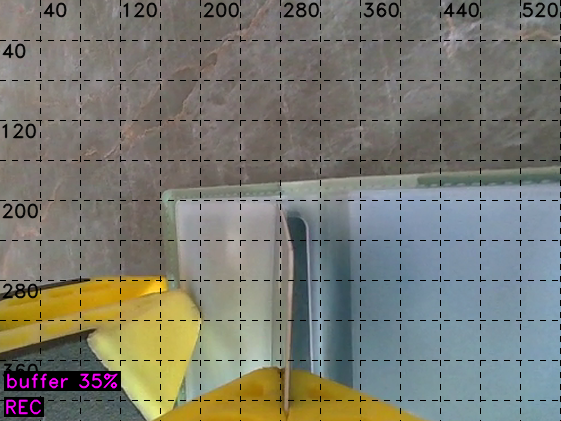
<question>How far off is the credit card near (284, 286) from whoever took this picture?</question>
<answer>124 mm</answer>
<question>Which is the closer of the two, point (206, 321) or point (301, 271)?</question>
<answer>point (301, 271)</answer>
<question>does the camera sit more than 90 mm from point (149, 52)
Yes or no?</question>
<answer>yes</answer>
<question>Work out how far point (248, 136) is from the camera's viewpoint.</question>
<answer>142 mm</answer>
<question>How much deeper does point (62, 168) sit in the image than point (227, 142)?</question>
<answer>112 mm</answer>
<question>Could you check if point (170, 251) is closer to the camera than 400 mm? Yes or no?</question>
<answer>yes</answer>
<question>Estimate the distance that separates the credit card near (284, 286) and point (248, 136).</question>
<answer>50 mm</answer>
